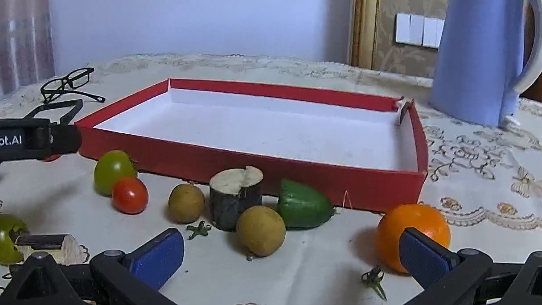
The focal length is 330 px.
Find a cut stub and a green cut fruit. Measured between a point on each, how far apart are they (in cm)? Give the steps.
Cut stub: pixel (235, 189), depth ~ 20.1 cm
Green cut fruit: pixel (301, 208), depth ~ 20.2 cm
Gap in the image plane ~ 4.2 cm
Depth gap = 20.2 - 20.1 = 0.1 cm
Total distance = sqrt(gap in the image plane**2 + depth gap**2) = sqrt(4.2**2 + 0.1**2) = 4.2 cm
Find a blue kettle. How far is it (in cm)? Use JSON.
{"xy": [482, 75], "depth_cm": 40.7}
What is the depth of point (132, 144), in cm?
25.8
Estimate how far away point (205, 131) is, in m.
0.349
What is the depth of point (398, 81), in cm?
63.1
